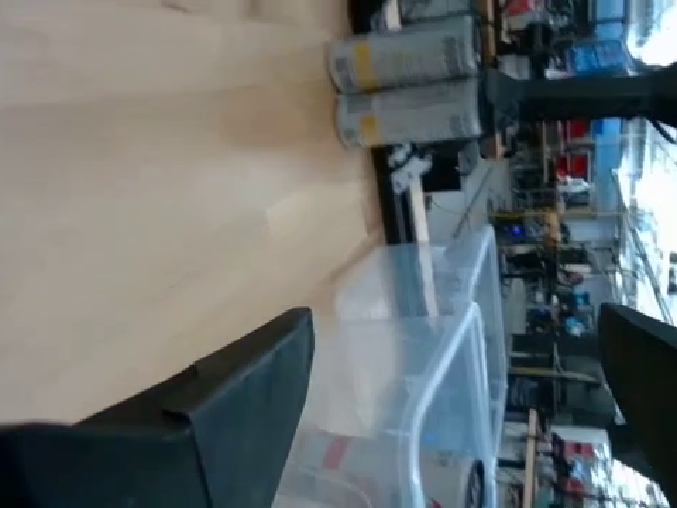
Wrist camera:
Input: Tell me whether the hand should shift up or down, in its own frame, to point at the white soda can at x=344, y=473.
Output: down
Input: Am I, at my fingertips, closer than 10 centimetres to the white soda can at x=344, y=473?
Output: no
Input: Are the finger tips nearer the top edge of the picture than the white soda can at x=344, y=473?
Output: yes
